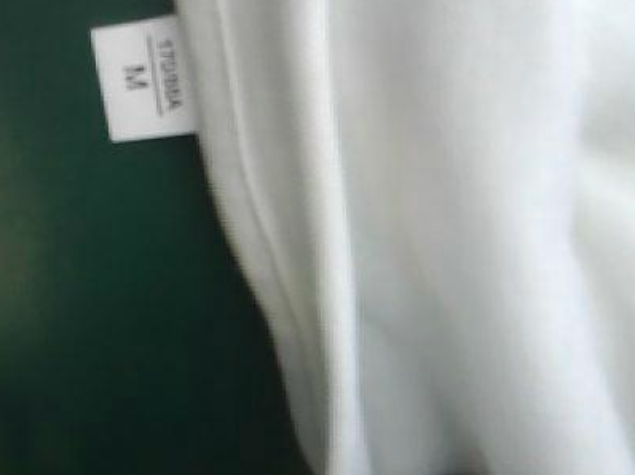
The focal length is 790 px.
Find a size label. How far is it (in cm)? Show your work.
Position in the image: (141, 83)
Endpoints: (101, 89), (182, 73)
Size in pixels = √((182 − 101)² + (89 − 73)²) = 83 px
Actual size ≈ 1.1 cm
Distance from the camera = focal length × actual size / size in pixels = 790 × 1.1 / 83 = 10.5 cm
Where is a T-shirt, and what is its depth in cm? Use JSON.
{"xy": [520, 276], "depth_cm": 10.6}
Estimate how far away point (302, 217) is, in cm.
10.6
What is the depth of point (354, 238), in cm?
10.9
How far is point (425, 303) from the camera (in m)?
0.110
